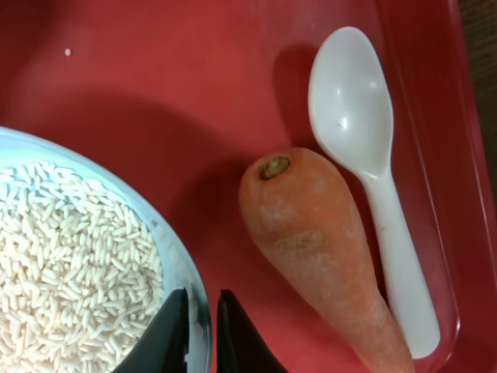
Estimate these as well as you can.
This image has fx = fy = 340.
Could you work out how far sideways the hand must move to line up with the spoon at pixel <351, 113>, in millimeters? 53 mm to the right
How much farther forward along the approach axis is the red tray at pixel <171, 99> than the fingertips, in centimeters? 4.8 cm
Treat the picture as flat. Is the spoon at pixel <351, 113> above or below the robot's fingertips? above
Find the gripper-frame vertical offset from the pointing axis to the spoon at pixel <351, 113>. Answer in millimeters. 43 mm up
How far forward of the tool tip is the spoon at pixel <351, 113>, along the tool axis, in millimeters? 49 mm
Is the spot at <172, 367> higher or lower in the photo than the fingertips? lower
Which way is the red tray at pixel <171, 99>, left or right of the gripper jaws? left
